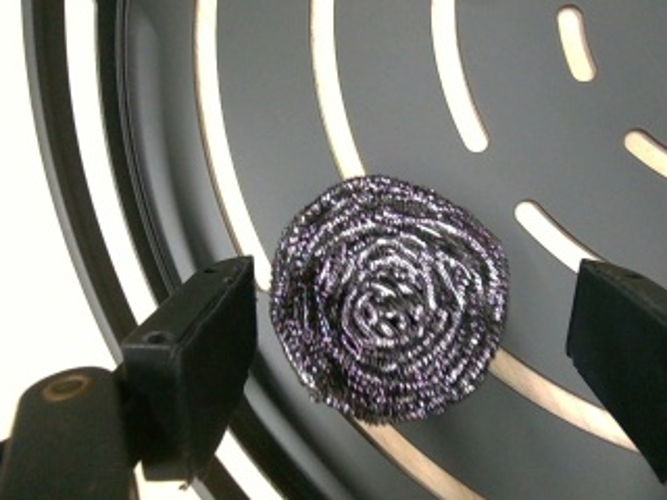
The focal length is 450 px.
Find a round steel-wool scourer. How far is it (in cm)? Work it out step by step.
Location: (392, 298)
Opposite edges: (347, 415), (423, 188)
Size in the image = sqrt((423 - 347)**2 + (415 - 188)**2) = 239 px
True size ~ 5.9 cm
Distance = focal length * true size / size in the image = 450 * 5.9 / 239 = 11.1 cm
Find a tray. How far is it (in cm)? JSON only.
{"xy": [657, 63], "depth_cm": 14.3}
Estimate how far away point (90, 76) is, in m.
0.16
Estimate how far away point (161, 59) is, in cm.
15.3
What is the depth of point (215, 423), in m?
0.08
